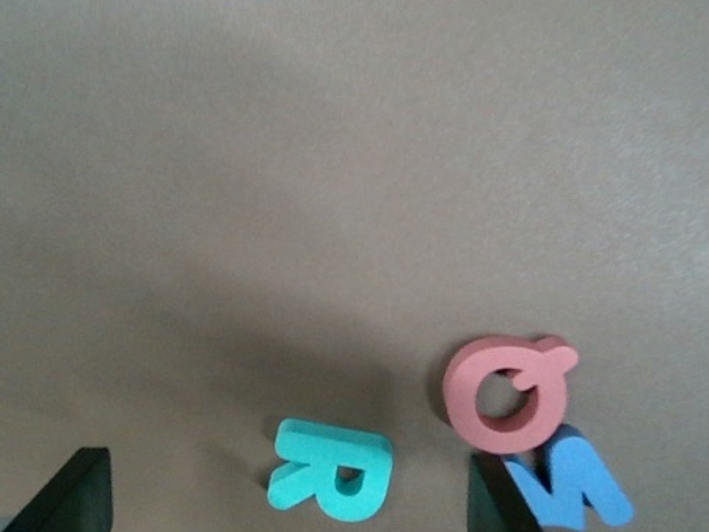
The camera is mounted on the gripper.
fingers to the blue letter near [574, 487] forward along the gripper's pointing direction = 5 mm
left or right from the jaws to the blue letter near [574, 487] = right
